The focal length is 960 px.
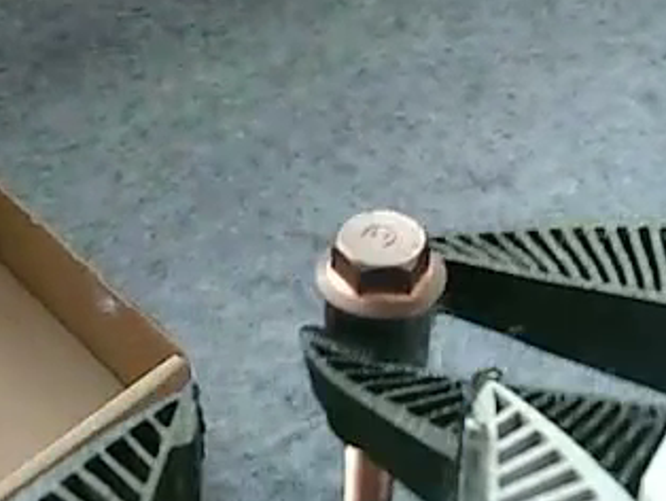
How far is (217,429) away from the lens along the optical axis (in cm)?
30.2

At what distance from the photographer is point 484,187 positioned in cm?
38.4

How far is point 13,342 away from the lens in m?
0.323

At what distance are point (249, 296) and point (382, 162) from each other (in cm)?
8.9

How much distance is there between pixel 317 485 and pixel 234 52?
229 millimetres

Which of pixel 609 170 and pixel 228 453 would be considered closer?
pixel 228 453

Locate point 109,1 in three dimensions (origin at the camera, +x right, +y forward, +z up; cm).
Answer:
(-11.1, 47.2, 12.4)

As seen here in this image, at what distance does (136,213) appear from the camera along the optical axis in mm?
370

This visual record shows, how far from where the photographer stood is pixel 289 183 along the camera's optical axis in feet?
1.258

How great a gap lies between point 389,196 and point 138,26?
16.4 cm

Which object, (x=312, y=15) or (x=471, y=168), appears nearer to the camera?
(x=471, y=168)

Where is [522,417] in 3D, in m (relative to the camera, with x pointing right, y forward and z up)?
(0.022, 0.116, -0.020)

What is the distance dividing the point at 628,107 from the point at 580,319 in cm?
28.2

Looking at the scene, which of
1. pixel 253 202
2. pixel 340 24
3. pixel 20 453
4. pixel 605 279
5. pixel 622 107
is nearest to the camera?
pixel 605 279

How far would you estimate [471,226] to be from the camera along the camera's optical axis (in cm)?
36.8

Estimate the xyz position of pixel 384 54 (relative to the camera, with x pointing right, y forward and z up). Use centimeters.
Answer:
(2.4, 44.5, 9.0)

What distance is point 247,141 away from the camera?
401 mm

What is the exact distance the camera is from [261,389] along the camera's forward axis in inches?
12.35

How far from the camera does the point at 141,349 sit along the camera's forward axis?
283mm

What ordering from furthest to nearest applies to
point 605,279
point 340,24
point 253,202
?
point 340,24 > point 253,202 > point 605,279

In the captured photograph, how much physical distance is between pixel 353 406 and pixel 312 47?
0.319m

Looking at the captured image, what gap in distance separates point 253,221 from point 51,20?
6.80 inches

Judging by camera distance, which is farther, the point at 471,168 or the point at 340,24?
the point at 340,24
